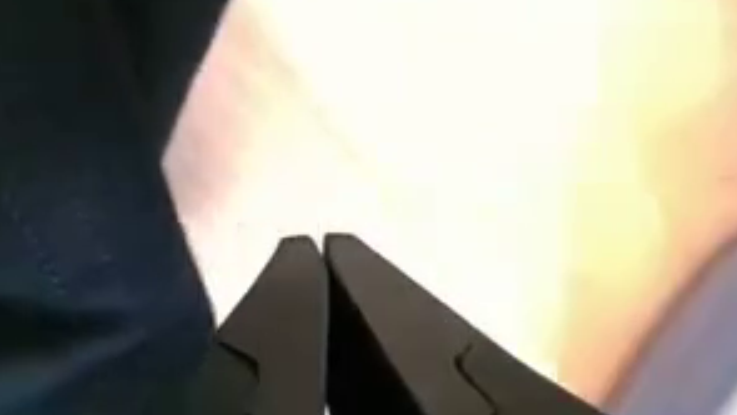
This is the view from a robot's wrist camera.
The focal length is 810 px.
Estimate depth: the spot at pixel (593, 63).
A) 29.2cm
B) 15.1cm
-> B) 15.1cm
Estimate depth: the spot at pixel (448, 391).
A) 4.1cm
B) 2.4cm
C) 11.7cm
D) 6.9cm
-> D) 6.9cm
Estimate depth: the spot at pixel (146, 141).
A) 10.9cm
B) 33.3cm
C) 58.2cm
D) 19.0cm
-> A) 10.9cm
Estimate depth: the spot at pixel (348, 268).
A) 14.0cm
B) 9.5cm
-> B) 9.5cm
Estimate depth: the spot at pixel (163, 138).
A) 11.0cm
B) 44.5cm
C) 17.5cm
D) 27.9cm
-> A) 11.0cm
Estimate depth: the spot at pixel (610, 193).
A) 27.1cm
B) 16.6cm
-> B) 16.6cm
